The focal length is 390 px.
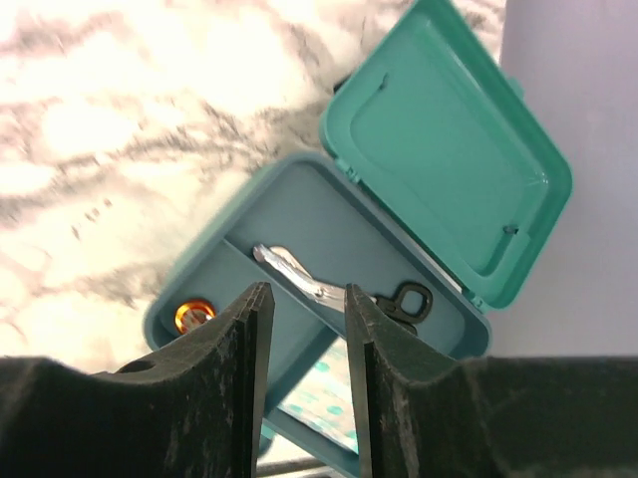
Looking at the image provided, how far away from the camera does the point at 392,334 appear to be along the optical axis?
0.093m

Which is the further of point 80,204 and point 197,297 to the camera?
point 80,204

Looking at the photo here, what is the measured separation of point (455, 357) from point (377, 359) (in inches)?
10.56

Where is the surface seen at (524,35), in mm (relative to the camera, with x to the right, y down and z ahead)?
(211, -215, 402)

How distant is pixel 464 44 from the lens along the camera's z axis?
307 millimetres

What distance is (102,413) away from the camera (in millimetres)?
46

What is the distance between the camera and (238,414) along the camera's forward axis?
3.96 inches

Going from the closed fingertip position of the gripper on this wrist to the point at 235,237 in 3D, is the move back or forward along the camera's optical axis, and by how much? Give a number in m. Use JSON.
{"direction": "forward", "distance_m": 0.106}

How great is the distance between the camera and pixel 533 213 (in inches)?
13.91

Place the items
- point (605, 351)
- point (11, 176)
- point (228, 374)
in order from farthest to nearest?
point (605, 351), point (11, 176), point (228, 374)

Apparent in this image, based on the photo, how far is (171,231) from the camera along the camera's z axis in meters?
0.344

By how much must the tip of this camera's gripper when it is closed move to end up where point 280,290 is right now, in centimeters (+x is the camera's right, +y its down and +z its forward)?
(-2.3, 1.4, 12.4)

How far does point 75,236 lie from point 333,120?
237mm

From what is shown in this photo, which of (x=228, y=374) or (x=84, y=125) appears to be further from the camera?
(x=84, y=125)

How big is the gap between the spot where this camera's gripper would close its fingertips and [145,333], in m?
0.131

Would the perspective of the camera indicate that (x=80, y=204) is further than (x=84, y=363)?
No

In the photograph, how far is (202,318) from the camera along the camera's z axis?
9.92 inches

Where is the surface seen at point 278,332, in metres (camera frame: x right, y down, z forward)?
(-0.031, 0.065, 0.280)

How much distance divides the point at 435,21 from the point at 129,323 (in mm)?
360

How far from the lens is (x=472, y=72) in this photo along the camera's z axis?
321 mm

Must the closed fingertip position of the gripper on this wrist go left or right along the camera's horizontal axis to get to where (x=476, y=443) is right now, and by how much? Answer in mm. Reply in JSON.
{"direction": "right", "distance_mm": 20}

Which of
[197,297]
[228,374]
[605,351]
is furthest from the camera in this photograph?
[605,351]

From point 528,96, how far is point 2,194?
1.623 ft

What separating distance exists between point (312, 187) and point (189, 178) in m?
0.133

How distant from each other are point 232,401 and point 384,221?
0.192m

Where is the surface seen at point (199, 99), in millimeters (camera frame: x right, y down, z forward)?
(-104, -122, 331)

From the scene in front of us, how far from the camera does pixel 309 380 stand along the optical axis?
283mm
